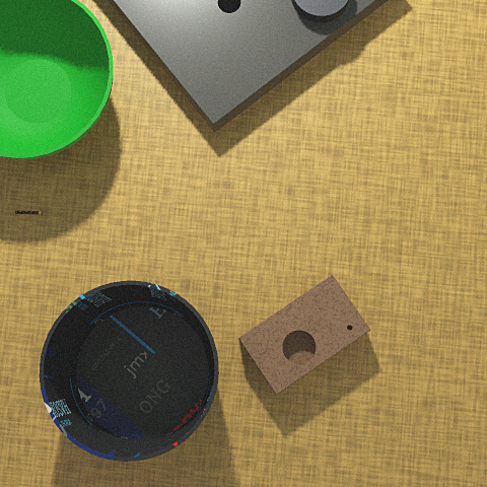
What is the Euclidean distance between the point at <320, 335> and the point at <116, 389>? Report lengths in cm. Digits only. 16.6
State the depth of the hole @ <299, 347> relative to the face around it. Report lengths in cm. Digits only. 1.3
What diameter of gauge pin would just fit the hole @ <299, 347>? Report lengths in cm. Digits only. 2.6
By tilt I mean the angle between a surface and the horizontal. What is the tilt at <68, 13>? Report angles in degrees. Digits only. 69
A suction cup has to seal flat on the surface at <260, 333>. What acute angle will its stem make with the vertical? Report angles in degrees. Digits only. 0
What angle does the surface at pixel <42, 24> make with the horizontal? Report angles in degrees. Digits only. 51
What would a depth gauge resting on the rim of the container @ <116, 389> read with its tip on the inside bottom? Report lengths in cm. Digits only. 8.4
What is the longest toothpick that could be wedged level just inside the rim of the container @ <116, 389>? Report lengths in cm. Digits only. 12.0
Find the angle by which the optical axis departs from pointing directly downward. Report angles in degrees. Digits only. 9
